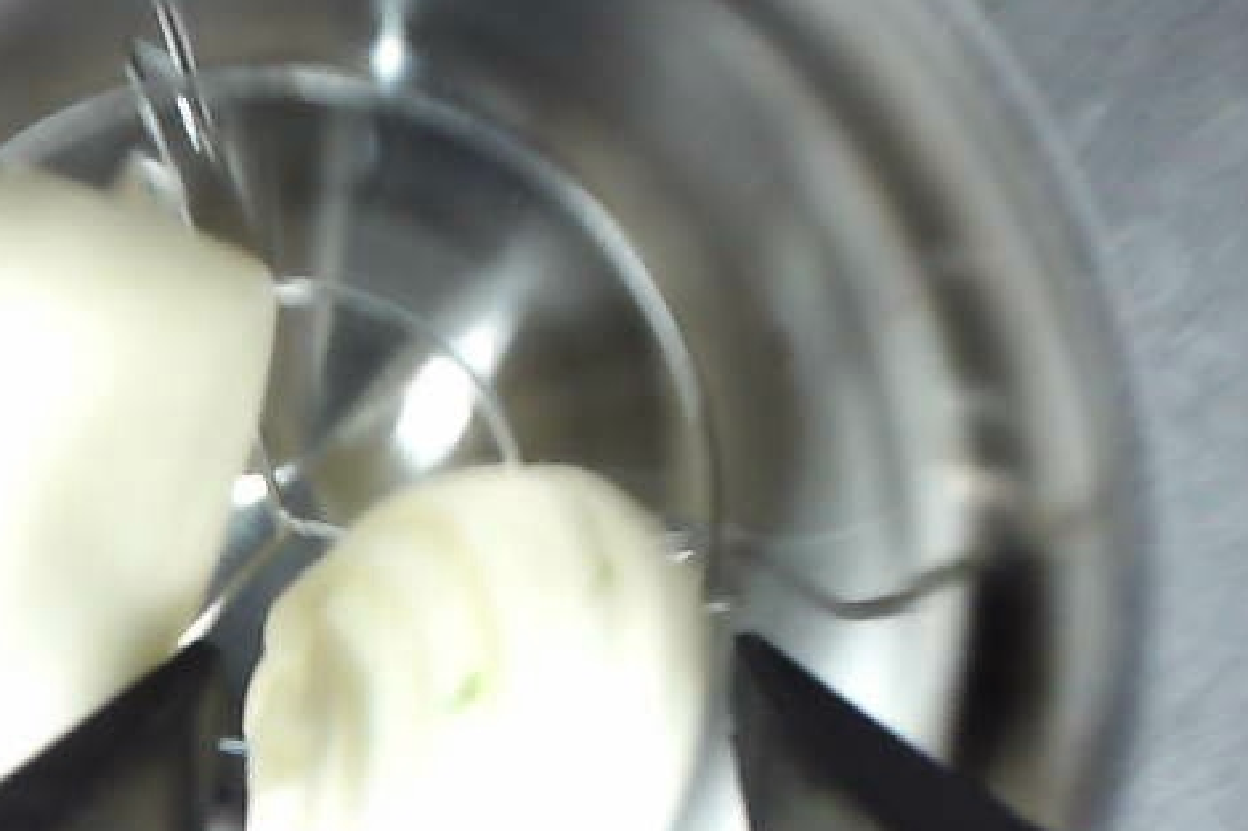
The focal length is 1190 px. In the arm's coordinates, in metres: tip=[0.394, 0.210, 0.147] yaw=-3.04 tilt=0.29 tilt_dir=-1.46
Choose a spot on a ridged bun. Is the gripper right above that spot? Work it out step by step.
Ridged bun: at (481, 715)
Spot straight below the gripper: (484, 679)
Gap right in the picture ≈ -0.001 m
Gap up in the picture ≈ -0.002 m
Picture right, in the arm's axes = (cos(yaw), sin(yaw)) = (cos(-3.04), sin(-3.04)) = (-0.995, -0.101)
Picture up, in the arm's axes = (-sin(yaw), cos(yaw)) = (0.101, -0.995)
Move = gap right × picture right + gap up × picture up = -0.001 × (-0.995, -0.101) + (-0.002) × (0.101, -0.995) = (0.001, 0.002) m
New position = tip + move = (0.394, 0.210) + (0.001, 0.002) = (0.395, 0.212) m
Distance to move = √(0.001² + 0.002²) = 0.002 m
Lined up (within 0.02 m)? 0.002 < 0.02, so yes
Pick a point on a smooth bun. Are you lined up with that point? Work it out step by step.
Smooth bun: at (6, 476)
Spot straight below the gripper: (484, 679)
Gap right in the picture ≈ -0.044 m
Gap up in the picture ≈ 0.023 m
Picture right, in the arm's axes = (cos(yaw), sin(yaw)) = (cos(-3.04), sin(-3.04)) = (-0.995, -0.101)
Picture up, in the arm's axes = (-sin(yaw), cos(yaw)) = (0.101, -0.995)
Move = gap right × picture right + gap up × picture up = -0.044 × (-0.995, -0.101) + 0.023 × (0.101, -0.995) = (0.046, -0.018) m
New position = tip + move = (0.394, 0.210) + (0.046, -0.018) = (0.440, 0.192) m
Distance to move = √(0.046² + (-0.018)²) = 0.049 m
Lined up (within 0.02 m)? 0.049 ≥ 0.02, so no
